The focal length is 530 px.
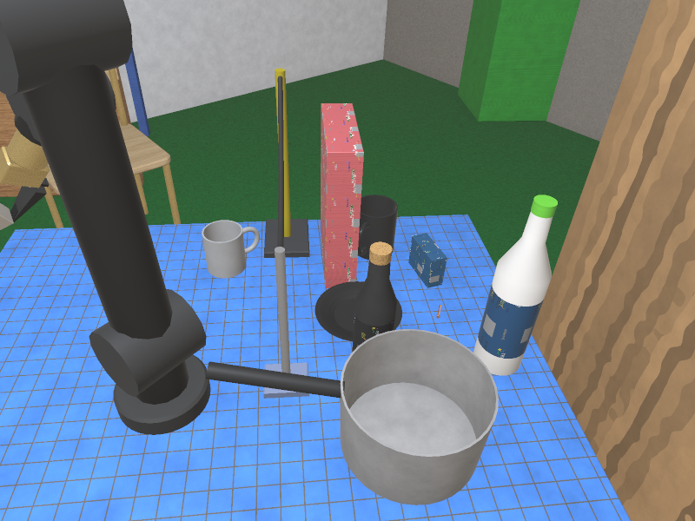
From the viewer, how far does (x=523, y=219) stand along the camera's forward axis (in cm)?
267.5

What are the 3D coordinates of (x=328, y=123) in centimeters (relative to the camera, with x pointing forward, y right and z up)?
(90.0, -3.2, 23.3)

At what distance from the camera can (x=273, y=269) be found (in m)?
1.026

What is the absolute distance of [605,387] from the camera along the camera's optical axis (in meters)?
1.159

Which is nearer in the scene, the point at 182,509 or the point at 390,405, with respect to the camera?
the point at 182,509

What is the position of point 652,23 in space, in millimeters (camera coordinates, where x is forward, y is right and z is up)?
(966, 558, 433)

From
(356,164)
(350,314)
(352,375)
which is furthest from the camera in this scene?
(350,314)

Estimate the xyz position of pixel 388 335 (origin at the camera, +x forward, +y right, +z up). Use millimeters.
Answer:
(748, 58, -106)

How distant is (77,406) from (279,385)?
1.078ft

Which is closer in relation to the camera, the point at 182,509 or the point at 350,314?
the point at 182,509

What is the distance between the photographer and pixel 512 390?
0.817m

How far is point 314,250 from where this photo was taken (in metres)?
1.079

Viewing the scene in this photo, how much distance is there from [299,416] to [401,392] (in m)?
0.159

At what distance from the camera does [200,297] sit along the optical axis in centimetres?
95.7

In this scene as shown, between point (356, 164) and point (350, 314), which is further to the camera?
point (350, 314)

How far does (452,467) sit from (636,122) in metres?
0.782

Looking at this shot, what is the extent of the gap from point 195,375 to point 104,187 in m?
0.338

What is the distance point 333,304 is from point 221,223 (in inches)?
10.57

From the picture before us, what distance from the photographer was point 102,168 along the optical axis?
530mm

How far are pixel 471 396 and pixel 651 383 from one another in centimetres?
48.5

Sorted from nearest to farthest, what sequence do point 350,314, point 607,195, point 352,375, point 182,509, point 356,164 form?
point 182,509 → point 352,375 → point 356,164 → point 350,314 → point 607,195

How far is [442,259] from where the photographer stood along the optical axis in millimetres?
966

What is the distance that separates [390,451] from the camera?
1.984 ft
